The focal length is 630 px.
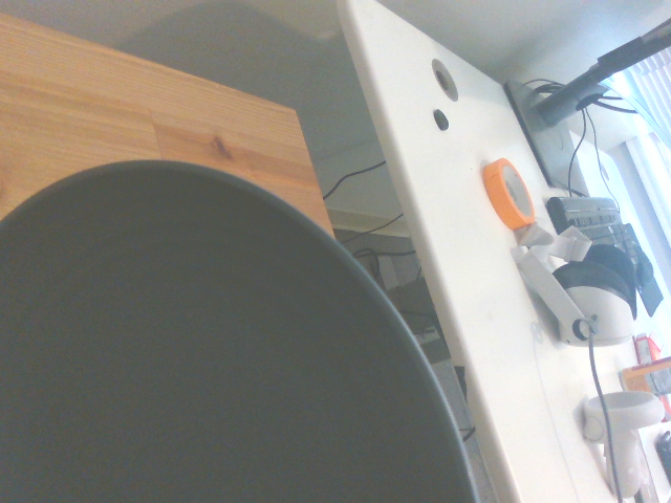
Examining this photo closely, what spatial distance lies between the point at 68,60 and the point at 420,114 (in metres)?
0.475

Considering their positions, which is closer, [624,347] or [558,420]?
[558,420]

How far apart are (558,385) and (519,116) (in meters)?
0.534

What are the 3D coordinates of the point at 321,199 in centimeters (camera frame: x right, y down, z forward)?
(-1.0, -5.4, 57.6)

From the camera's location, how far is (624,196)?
1.752m

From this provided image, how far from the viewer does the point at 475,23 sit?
1.114 metres

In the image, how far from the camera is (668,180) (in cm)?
190.3

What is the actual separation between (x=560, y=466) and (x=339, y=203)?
1.151 meters

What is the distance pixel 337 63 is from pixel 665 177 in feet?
4.187

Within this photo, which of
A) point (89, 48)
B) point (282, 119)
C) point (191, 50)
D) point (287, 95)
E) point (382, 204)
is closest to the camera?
point (89, 48)

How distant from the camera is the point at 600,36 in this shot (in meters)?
1.323

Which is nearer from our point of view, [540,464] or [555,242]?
[540,464]

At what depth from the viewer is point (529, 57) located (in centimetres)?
130.3

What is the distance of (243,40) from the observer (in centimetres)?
94.9

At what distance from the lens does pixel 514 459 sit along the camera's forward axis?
0.638 meters

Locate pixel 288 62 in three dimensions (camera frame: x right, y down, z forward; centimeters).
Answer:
(-7.2, -32.3, 104.3)

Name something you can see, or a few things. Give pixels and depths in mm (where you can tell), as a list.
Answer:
- wooden table (127, 116): 428 mm
- white desk (440, 210): 730 mm
- teal plate (200, 347)

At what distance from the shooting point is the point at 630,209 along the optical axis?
176.1 centimetres
